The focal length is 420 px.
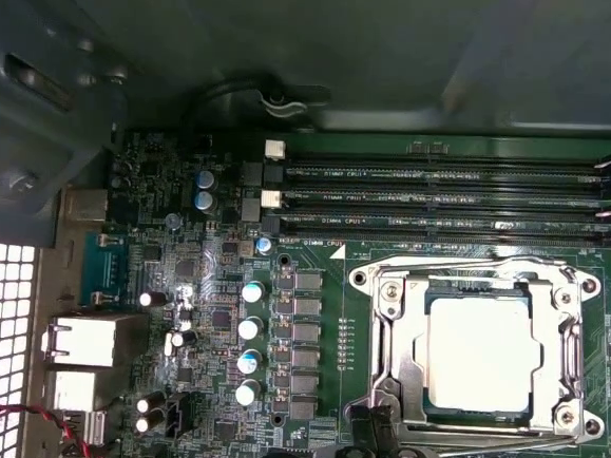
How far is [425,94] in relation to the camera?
5.99 inches

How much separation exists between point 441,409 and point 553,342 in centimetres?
5.2

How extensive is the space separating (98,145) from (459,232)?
14.0cm

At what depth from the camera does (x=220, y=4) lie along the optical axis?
10.8 centimetres

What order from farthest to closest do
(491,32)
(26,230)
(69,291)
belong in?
1. (69,291)
2. (26,230)
3. (491,32)

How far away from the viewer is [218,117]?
17.6 centimetres

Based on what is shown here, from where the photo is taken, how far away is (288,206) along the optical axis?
7.02 inches

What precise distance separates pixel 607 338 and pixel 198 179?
0.181 metres

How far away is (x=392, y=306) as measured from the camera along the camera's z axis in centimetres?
17.0

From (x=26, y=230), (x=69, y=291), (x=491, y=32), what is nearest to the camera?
(x=491, y=32)

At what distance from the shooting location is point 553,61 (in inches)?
4.86

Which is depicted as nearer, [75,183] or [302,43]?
[302,43]

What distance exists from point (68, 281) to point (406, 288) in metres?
0.135

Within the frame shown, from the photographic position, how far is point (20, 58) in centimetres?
10.4

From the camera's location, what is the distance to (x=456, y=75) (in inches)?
5.39

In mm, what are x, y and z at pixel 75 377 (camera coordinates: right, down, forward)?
(-85, 55, 154)

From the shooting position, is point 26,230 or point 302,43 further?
point 26,230

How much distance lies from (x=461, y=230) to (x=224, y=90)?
109 mm

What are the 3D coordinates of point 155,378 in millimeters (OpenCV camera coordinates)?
(-64, 64, 180)

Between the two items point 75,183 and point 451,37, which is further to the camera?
point 75,183

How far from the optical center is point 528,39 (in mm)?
114

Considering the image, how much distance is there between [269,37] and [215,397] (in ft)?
0.461

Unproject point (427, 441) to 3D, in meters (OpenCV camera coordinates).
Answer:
(0.049, 0.085, 0.166)
